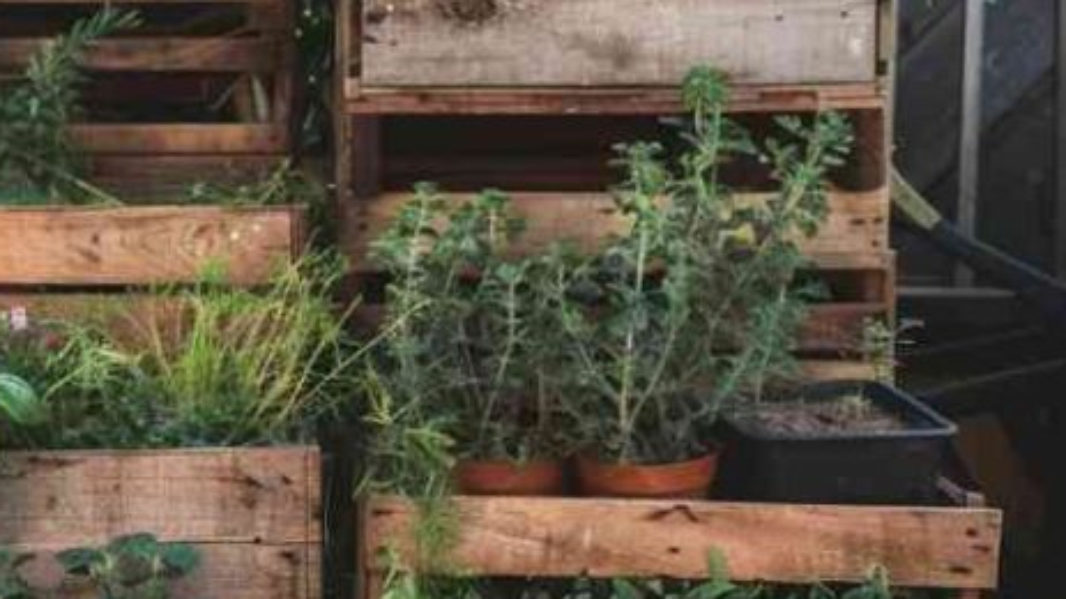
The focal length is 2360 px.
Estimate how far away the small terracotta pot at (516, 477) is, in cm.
310.2
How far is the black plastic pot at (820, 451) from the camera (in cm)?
303.7
